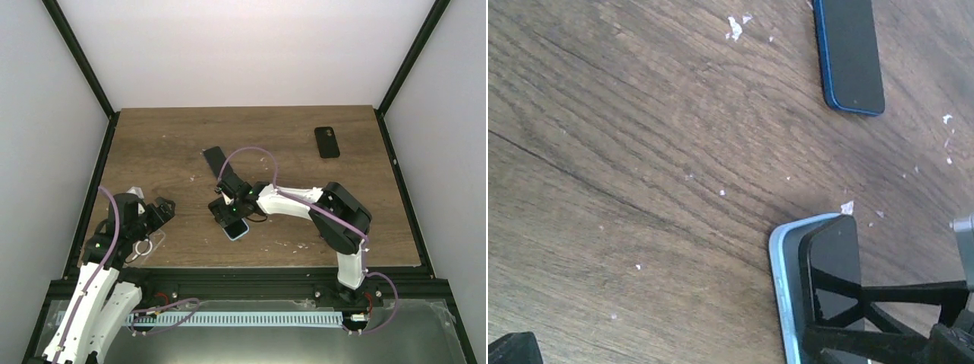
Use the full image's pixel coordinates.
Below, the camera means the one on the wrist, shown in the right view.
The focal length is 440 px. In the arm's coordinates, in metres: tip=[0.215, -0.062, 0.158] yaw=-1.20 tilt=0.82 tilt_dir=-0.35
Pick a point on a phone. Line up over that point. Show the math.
Phone: at (830, 259)
Where the gripper would land: (557, 304)
Gap right in the picture ≈ 0.173 m
Gap up in the picture ≈ 0.021 m
Picture right, in the arm's axes = (cos(yaw), sin(yaw)) = (cos(-1.20), sin(-1.20)) = (0.362, -0.932)
Picture up, in the arm's axes = (-sin(yaw), cos(yaw)) = (0.932, 0.362)
Move = gap right × picture right + gap up × picture up = 0.173 × (0.362, -0.932) + 0.021 × (0.932, 0.362) = (0.082, -0.154) m
Goal = tip + move = (0.215, -0.062) + (0.082, -0.154) = (0.297, -0.216) m
Distance to move = √(0.082² + (-0.154)²) = 0.174 m
Already lined up (within 0.02 m)? 0.174 ≥ 0.02, so no
